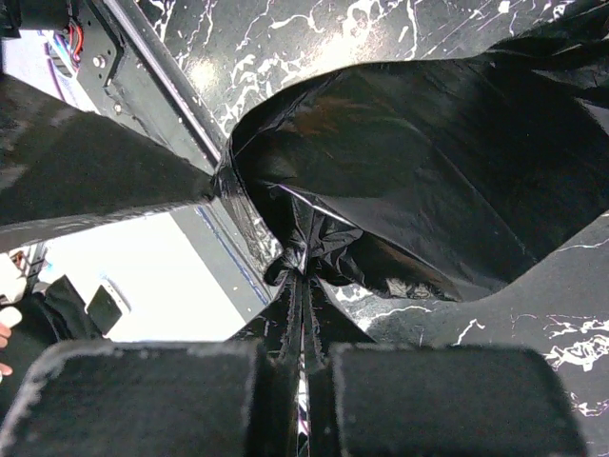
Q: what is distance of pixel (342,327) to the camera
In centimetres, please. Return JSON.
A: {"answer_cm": 8.9}
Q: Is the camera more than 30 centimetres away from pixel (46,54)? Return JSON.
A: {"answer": true}
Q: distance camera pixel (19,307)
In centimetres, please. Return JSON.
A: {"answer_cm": 93.1}
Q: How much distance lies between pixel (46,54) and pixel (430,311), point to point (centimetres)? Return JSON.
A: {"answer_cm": 60.3}
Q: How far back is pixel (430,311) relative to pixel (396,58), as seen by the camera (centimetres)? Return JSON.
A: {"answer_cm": 7.3}
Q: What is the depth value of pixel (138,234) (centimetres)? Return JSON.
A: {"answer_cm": 56.7}
